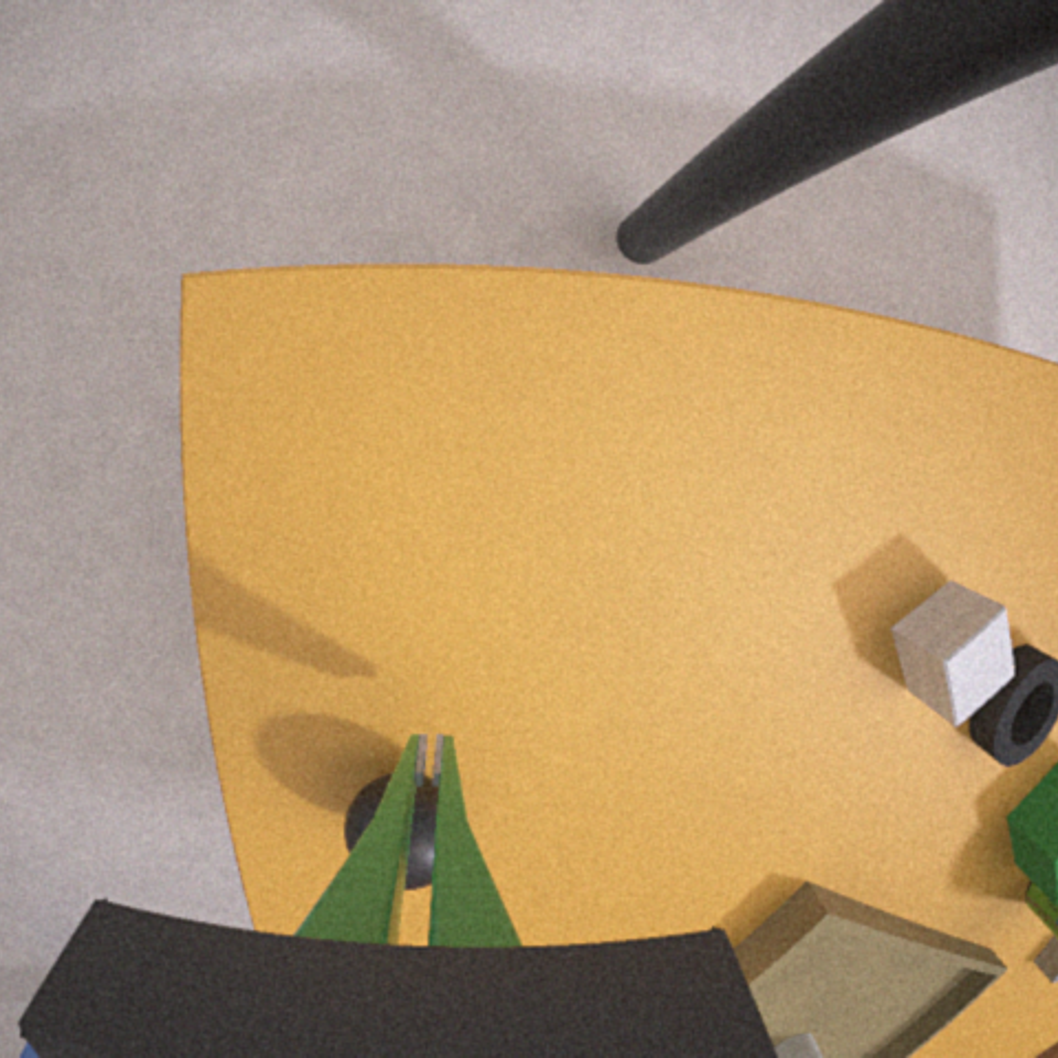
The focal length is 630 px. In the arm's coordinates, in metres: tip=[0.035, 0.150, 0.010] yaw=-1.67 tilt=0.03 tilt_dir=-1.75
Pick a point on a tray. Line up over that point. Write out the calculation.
Tray: pixel (860, 977)
Going straight down, the gripper lands at: (433, 704)
Error right in the image ≈ 0.241 m
Error up in the image ≈ -0.205 m
Image right, in the arm's axes = (cos(yaw), sin(yaw)) = (cos(-1.67), sin(-1.67)) = (-0.099, -0.995)
Image up, in the arm's axes = (-sin(yaw), cos(yaw)) = (0.995, -0.099)
Move = error right × image right + error up × image up = 0.241 × (-0.099, -0.995) + (-0.205) × (0.995, -0.099) = (-0.228, -0.219) m
Target = tip + move = (0.035, 0.150) + (-0.228, -0.219) = (-0.193, -0.069) m
Length of the move = √((-0.228)² + (-0.219)²) = 0.316 m
Lined up before the move (within 0.02 m)? 0.316 ≥ 0.02, so no
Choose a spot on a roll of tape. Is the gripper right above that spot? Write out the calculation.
Roll of tape: pixel (1032, 713)
Going straight down, the gripper lands at: (433, 704)
Error right in the image ≈ 0.276 m
Error up in the image ≈ -0.027 m
Image right, in the arm's axes = (cos(yaw), sin(yaw)) = (cos(-1.67), sin(-1.67)) = (-0.099, -0.995)
Image up, in the arm's axes = (-sin(yaw), cos(yaw)) = (0.995, -0.099)
Move = error right × image right + error up × image up = 0.276 × (-0.099, -0.995) + (-0.027) × (0.995, -0.099) = (-0.054, -0.272) m
Target = tip + move = (0.035, 0.150) + (-0.054, -0.272) = (-0.019, -0.122) m
Length of the move = √((-0.054)² + (-0.272)²) = 0.277 m
Lined up (within 0.02 m)? 0.277 ≥ 0.02, so no
